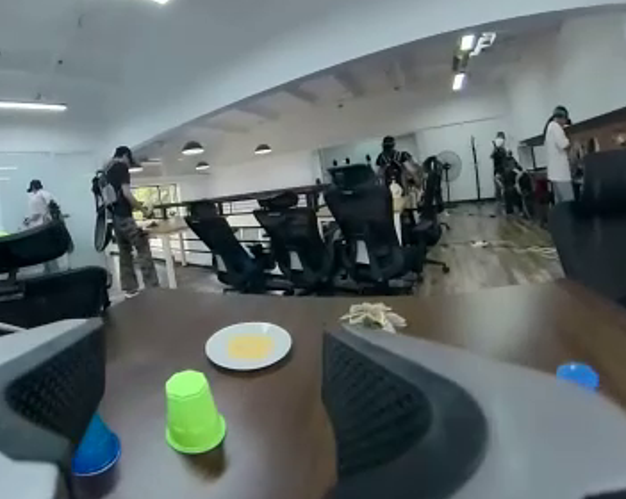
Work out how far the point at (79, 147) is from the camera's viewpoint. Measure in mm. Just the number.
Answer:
3631
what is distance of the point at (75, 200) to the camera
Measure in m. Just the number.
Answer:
3.744
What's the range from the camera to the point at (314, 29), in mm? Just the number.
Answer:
2185
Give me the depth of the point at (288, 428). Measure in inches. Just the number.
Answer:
12.5
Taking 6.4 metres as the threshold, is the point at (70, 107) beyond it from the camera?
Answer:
nope
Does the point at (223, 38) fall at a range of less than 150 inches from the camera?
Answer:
yep
